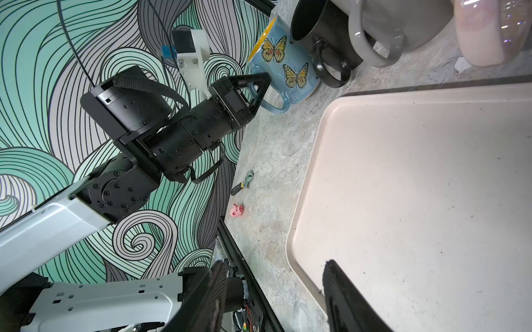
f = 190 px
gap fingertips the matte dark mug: 0.259 m
